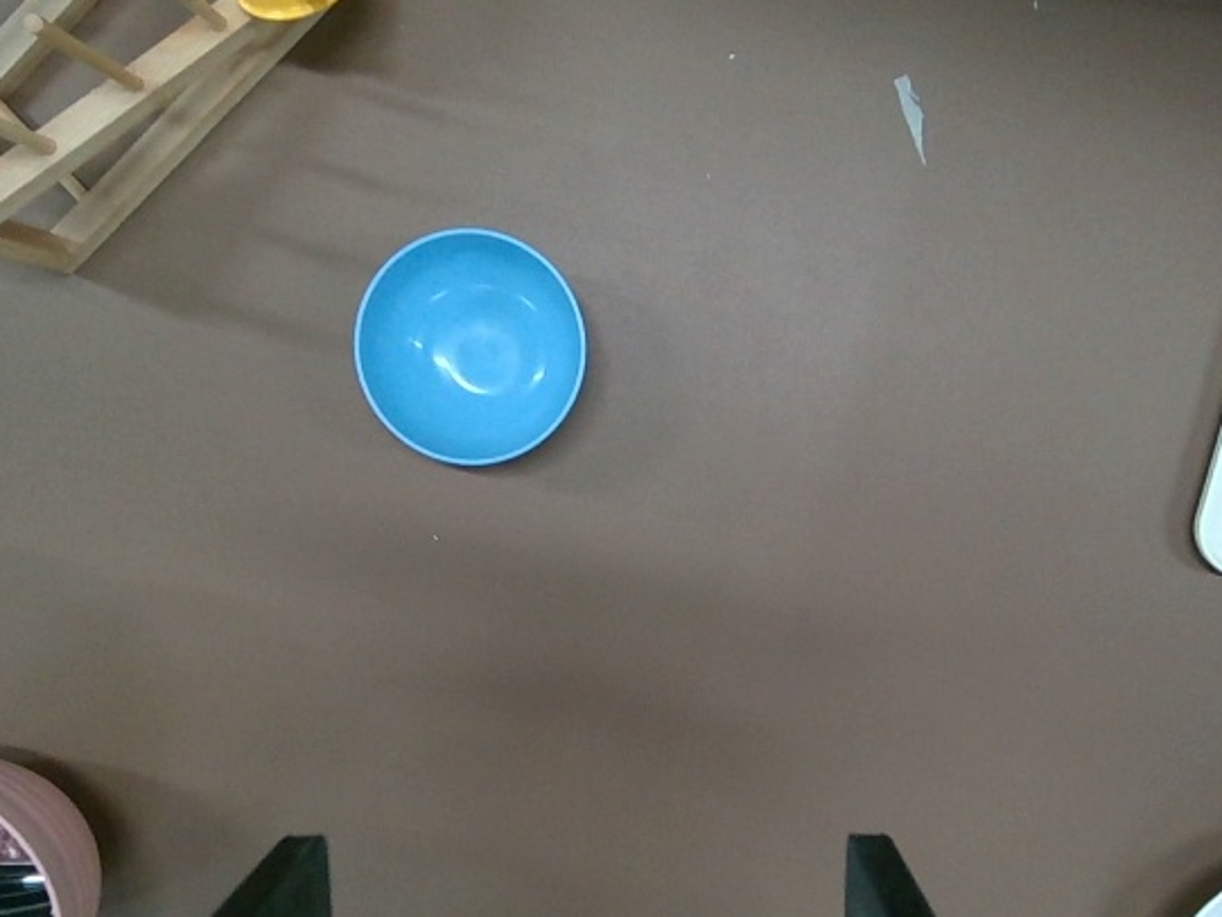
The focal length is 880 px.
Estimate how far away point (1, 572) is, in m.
0.578
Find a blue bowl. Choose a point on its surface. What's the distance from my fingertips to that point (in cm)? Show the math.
Where the fingertips would meet: pixel (591, 853), depth: about 16.4 cm
Blue bowl: pixel (470, 326), depth: about 53.6 cm
Forward = object depth - fingertip depth = 53.6 - 16.4 = 37.2 cm
Right of the fingertips: about -9.7 cm
Down from the fingertips: about -18.3 cm
Distance = sqrt(forward^2 + right^2 + down^2) = sqrt(37.2^2 + (-9.7)^2 + (-18.3)^2) = 42.6 cm
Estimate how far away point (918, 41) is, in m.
0.526
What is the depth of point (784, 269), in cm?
54.5
